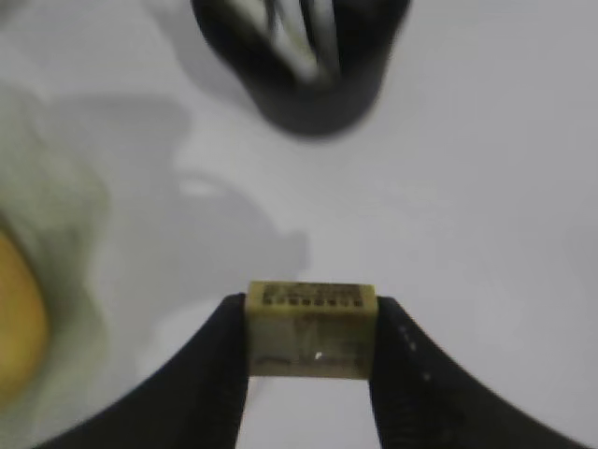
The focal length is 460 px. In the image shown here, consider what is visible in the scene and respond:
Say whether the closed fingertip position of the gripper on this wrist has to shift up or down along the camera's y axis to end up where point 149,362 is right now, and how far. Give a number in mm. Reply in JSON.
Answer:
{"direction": "down", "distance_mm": 60}

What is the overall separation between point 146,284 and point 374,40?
0.620ft

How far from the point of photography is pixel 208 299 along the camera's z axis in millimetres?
273

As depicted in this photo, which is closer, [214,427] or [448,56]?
[214,427]

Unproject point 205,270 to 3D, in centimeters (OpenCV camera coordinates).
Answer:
(-5.6, 3.8, 27.4)

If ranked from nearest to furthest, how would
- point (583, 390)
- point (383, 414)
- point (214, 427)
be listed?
point (214, 427) → point (383, 414) → point (583, 390)

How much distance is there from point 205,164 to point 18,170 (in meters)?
0.110

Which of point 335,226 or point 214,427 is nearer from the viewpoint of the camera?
point 214,427

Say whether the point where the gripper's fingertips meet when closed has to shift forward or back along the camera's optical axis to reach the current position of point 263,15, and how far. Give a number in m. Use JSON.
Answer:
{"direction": "forward", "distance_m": 0.057}

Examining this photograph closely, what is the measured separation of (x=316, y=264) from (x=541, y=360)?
135mm

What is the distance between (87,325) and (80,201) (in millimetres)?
73

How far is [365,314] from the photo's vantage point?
108mm

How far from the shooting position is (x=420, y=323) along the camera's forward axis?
26.2 cm

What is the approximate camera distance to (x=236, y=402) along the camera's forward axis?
0.102 meters

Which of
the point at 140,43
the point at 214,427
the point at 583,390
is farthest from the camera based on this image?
the point at 140,43

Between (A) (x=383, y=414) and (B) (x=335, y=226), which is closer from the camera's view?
(A) (x=383, y=414)

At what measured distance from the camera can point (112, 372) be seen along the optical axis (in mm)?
275

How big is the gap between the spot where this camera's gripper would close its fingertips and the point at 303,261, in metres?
0.149

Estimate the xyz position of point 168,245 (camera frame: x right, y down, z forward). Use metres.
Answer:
(-0.078, 0.023, 0.276)

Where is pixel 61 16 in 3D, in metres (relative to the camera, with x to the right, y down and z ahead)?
(-0.148, -0.118, 0.287)

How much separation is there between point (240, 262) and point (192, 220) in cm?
3.8

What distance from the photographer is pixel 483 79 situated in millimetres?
266

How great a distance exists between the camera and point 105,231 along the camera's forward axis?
0.279 m

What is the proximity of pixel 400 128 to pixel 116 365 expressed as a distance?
218 mm

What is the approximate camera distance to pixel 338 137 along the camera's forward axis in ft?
0.891

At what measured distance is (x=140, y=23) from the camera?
0.283 m

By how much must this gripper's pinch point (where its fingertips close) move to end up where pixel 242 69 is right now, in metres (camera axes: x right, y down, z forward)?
(-0.025, -0.087, 0.063)
